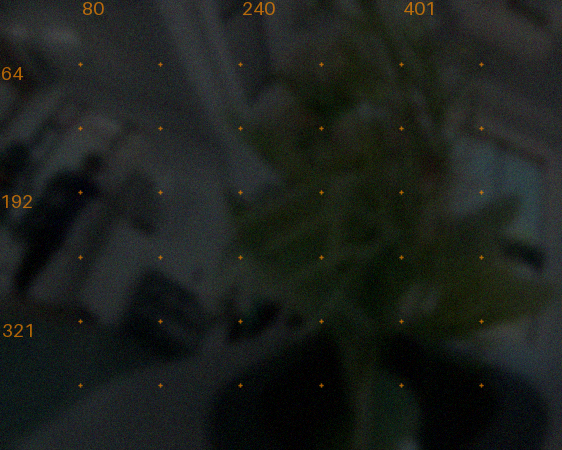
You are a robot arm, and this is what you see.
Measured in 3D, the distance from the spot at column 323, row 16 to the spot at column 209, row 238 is 13.5 feet.
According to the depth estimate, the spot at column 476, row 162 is 10.9 feet from the camera.
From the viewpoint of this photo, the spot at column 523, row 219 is 9.4 feet away.
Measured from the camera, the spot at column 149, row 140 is 13.1 feet away.
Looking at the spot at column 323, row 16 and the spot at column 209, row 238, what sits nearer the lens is the spot at column 209, row 238.
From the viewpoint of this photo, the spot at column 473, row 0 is 7.3 feet away.
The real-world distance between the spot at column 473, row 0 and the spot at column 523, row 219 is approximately 11.3 feet.
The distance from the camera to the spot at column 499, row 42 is 8.1 feet.
